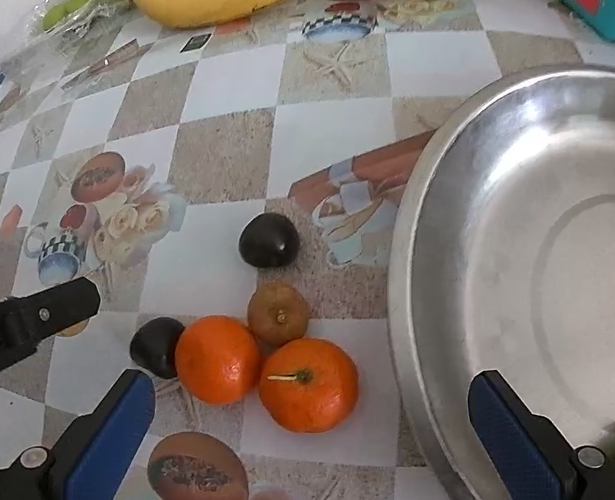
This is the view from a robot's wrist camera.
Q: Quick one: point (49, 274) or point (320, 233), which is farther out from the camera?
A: point (49, 274)
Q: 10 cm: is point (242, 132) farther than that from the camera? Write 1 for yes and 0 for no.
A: 1
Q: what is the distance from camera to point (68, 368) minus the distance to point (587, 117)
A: about 3.2 cm
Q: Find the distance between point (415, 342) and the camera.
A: about 12.6 cm
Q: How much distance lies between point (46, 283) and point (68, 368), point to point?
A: about 6.6 cm
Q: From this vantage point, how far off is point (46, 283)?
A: about 22.4 cm
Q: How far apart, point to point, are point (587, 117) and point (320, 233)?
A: about 15.6 cm
